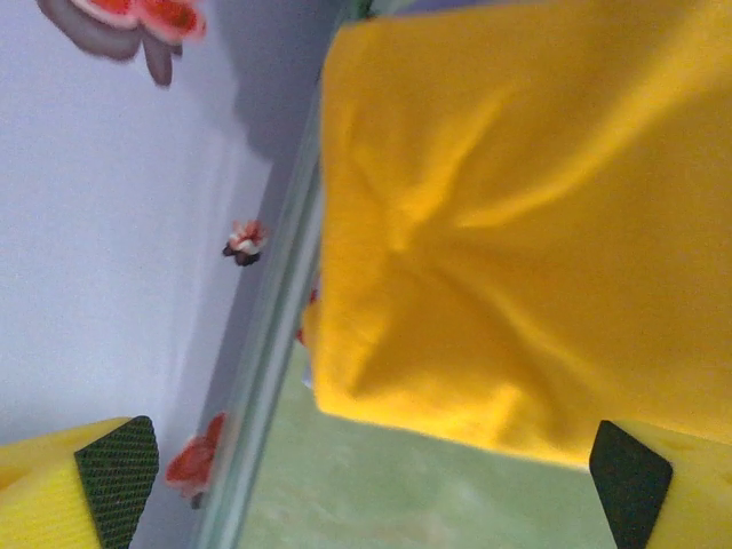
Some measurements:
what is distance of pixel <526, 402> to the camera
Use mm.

I'd say 169 millimetres.

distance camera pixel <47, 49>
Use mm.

Looks like 193 millimetres.

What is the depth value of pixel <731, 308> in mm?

Around 146 millimetres.

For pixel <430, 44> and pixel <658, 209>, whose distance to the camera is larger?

That would be pixel <430, 44>.

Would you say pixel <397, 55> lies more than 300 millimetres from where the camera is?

no

